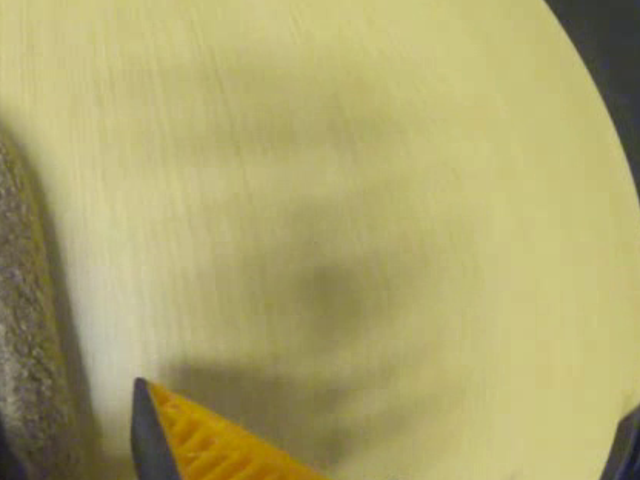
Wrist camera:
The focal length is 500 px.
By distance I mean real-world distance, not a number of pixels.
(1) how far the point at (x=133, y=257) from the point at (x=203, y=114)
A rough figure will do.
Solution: 0.09 m
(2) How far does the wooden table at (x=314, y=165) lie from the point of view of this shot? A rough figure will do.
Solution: 0.25 m
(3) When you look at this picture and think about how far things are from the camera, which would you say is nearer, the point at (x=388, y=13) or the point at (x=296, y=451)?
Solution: The point at (x=296, y=451)
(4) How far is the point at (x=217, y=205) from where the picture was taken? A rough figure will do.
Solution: 0.22 m
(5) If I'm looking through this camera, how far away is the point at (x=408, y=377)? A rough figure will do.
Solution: 0.24 m
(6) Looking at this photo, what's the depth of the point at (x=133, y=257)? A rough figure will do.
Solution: 0.20 m
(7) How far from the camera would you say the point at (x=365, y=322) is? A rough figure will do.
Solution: 0.24 m
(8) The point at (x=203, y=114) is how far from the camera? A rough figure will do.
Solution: 0.23 m
